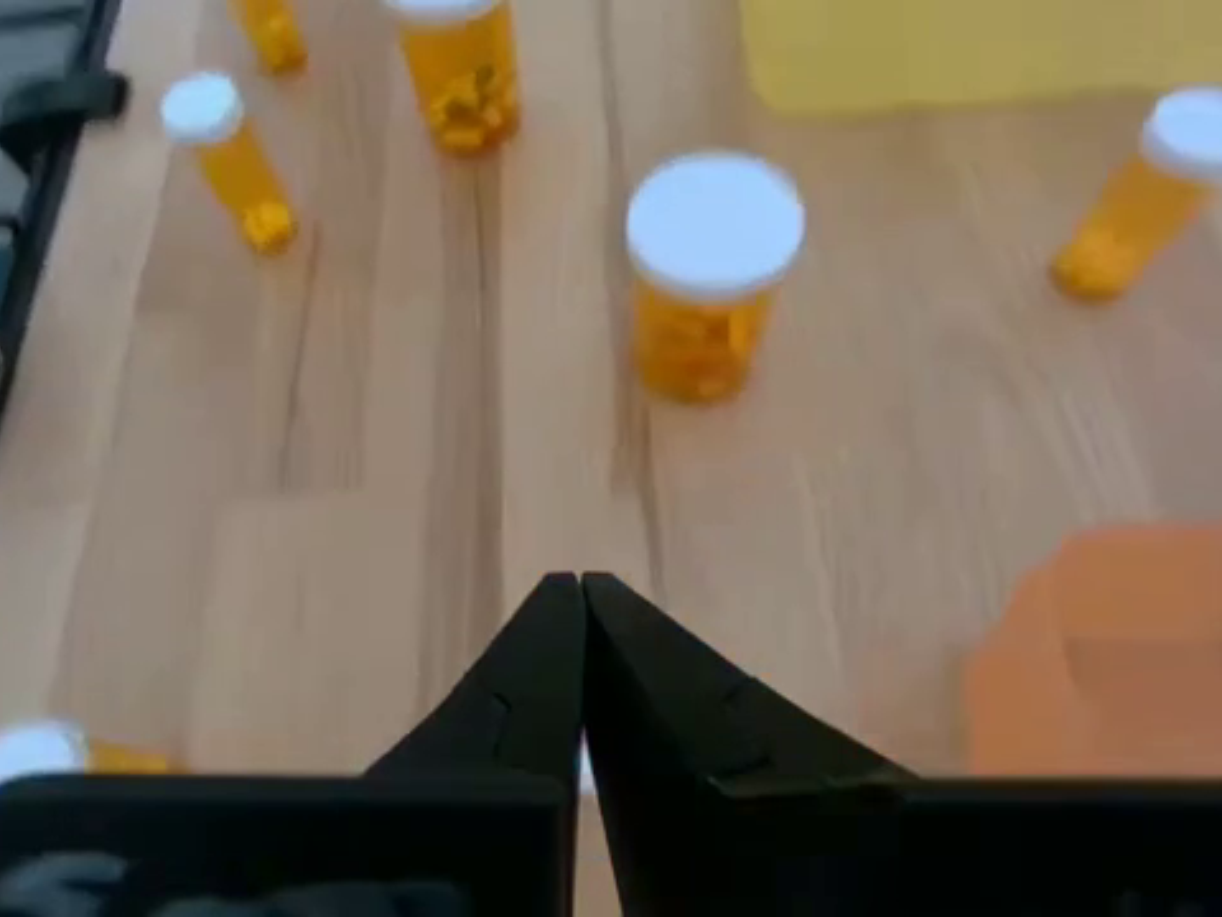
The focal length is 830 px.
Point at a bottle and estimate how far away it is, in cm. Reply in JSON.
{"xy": [714, 212], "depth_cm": 21.4}
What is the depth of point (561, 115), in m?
0.325
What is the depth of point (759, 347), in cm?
27.0
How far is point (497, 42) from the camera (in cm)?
28.4
